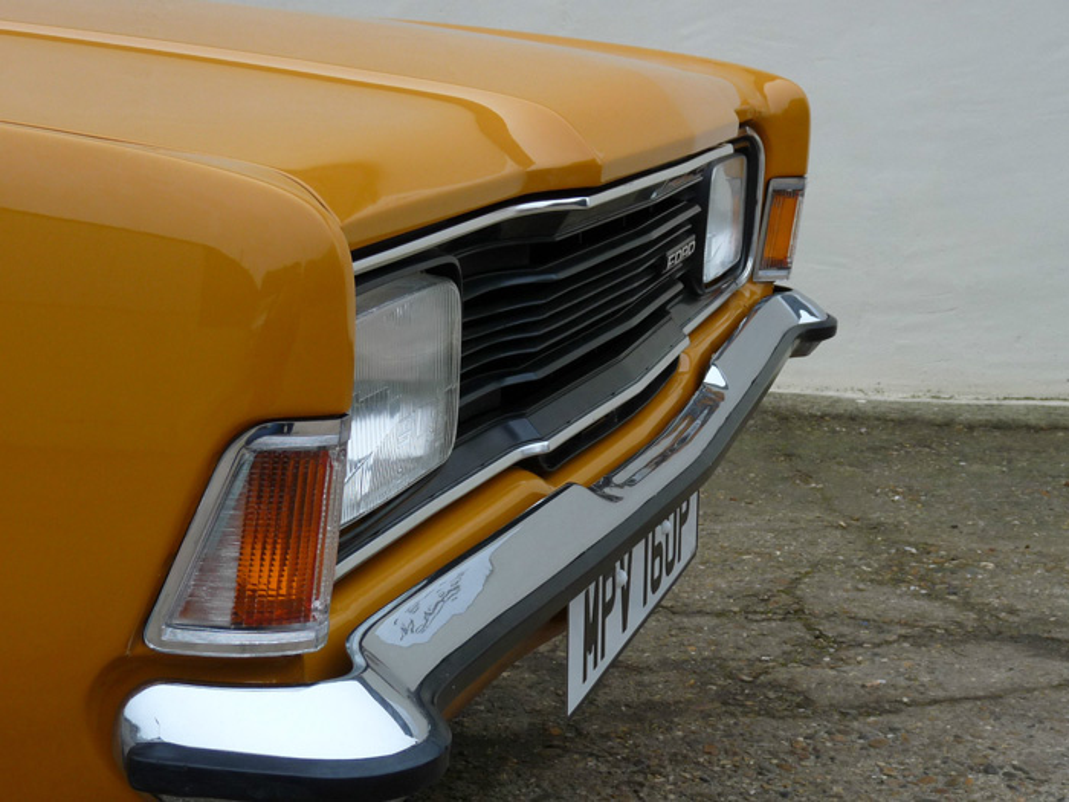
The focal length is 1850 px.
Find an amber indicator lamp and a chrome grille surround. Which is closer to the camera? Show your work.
Amber indicator lamp: pixel (781, 228), depth ~ 256.6 cm
Chrome grille surround: pixel (526, 283), depth ~ 187.7 cm
Depths: 187.7 < 256.6
Closer: chrome grille surround
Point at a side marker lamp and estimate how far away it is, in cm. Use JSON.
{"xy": [258, 547], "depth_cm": 147.8}
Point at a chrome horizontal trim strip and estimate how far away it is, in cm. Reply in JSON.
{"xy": [536, 210], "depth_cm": 177.5}
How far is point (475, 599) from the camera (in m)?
1.672
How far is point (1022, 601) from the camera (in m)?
3.011
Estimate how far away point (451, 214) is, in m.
1.636
